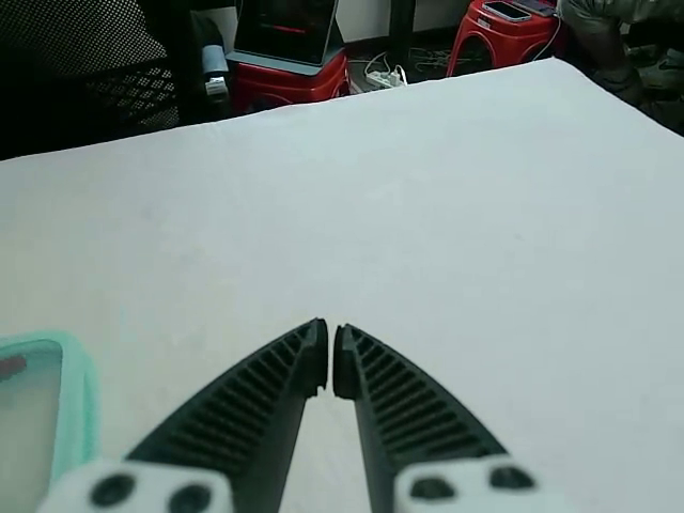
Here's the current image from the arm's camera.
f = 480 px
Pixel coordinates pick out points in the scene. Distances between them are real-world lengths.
The distance from the point at (x=36, y=201) to the point at (x=395, y=310) is 29 centimetres.
Between the point at (x=168, y=428) and the point at (x=43, y=283), the one more in the foreground is the point at (x=168, y=428).
In this image, the depth of the point at (x=655, y=449) is roughly 24 centimetres.
Out of the point at (x=36, y=201) and the point at (x=429, y=314), closest to the camera is the point at (x=429, y=314).
Relative to the camera, the point at (x=399, y=290) sits at a depth of 31 centimetres.
The range from the camera to the point at (x=395, y=310) is 30 centimetres.
A string stretched from the point at (x=429, y=314) to the point at (x=168, y=428) would measure 22 centimetres.
